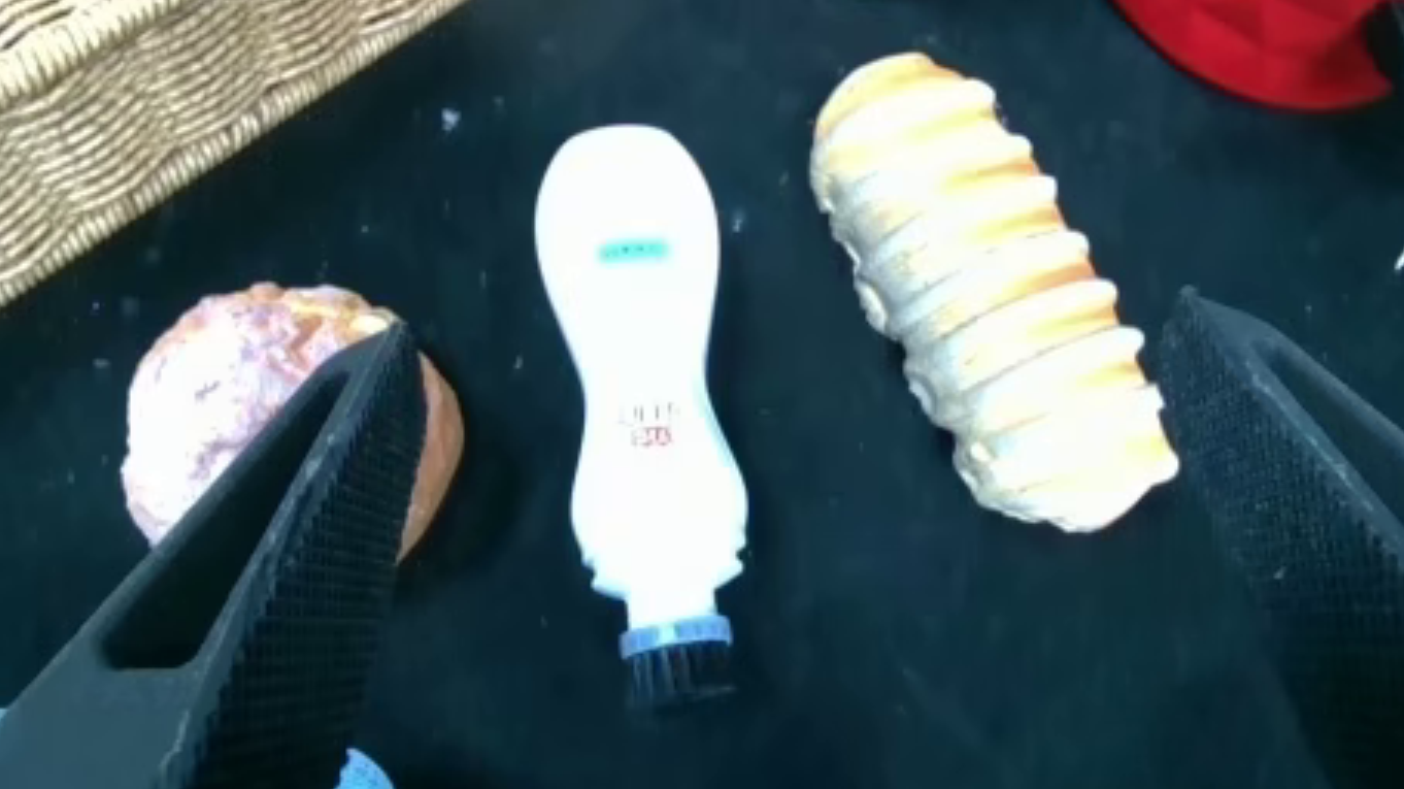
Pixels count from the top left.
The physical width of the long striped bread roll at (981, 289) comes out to 2.3 inches.
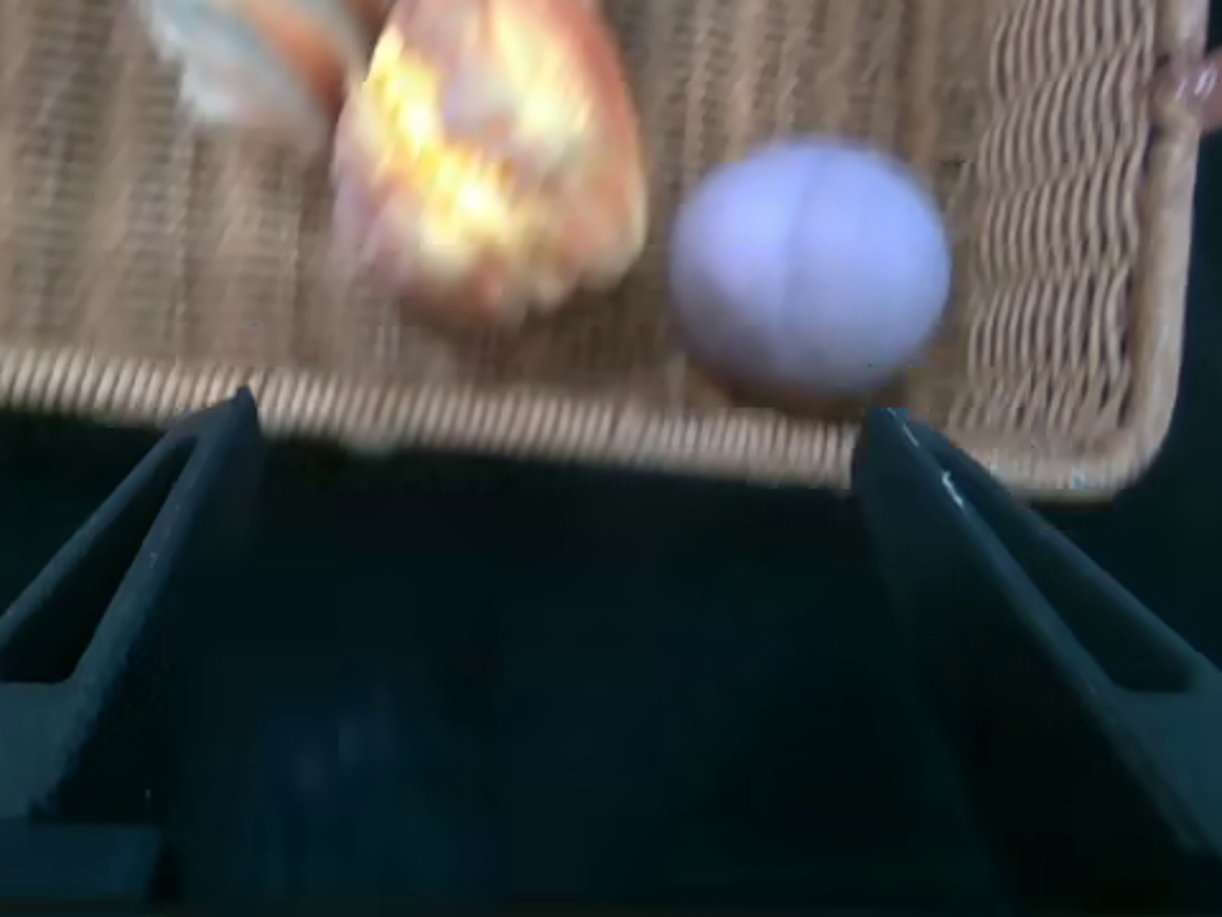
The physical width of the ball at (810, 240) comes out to 2.6 inches.
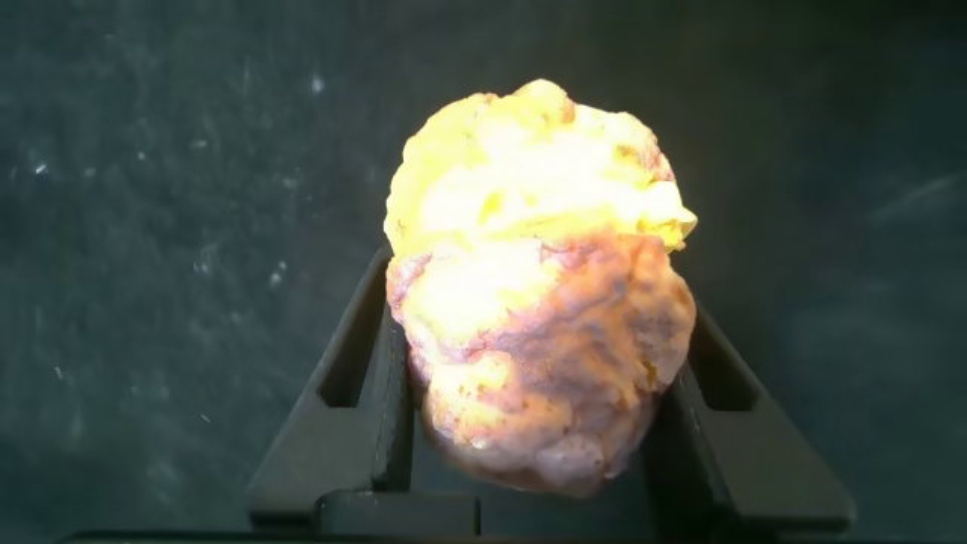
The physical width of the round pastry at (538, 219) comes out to 2.0 inches.
